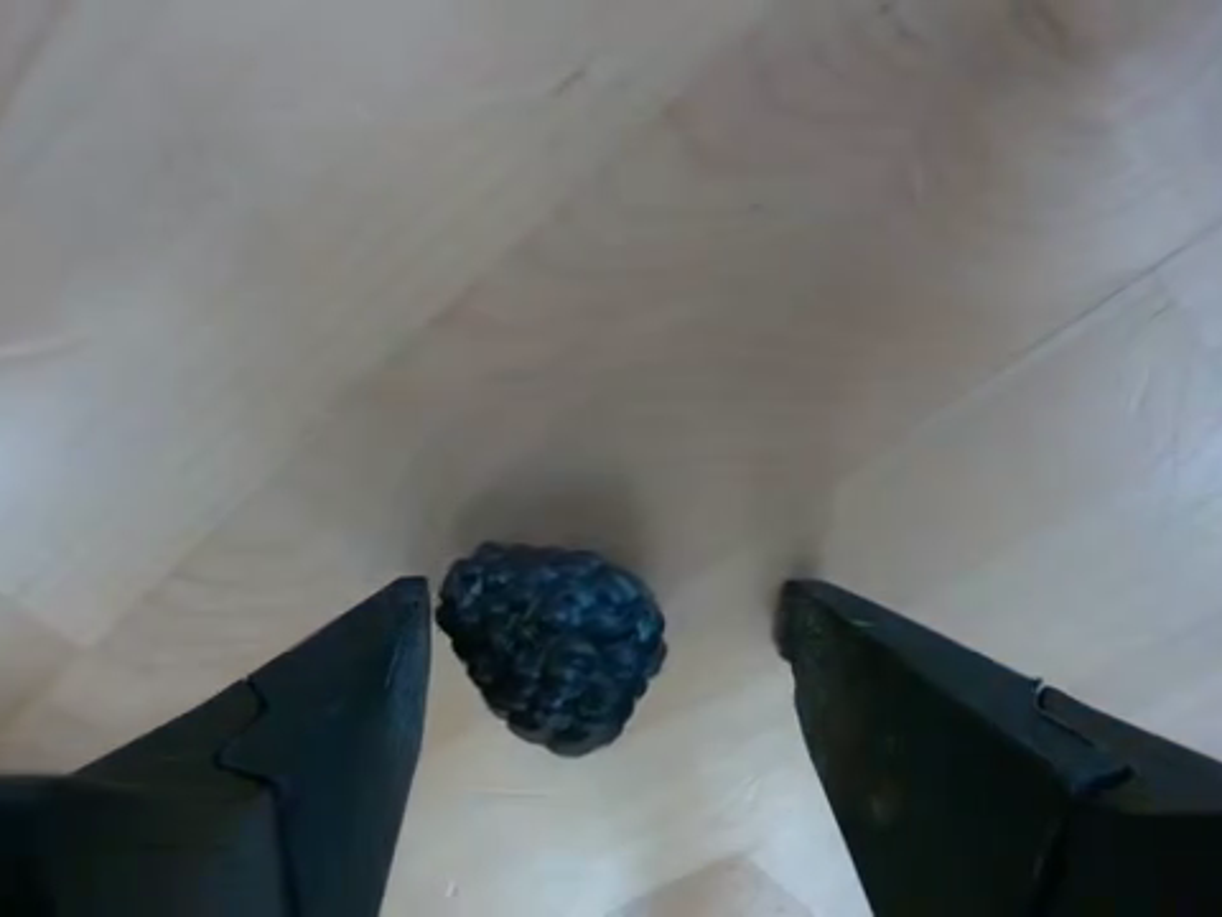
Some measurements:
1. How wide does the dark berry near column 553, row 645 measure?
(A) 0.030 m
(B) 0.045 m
(A)
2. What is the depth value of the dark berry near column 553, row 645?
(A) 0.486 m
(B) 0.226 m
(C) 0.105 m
(C)
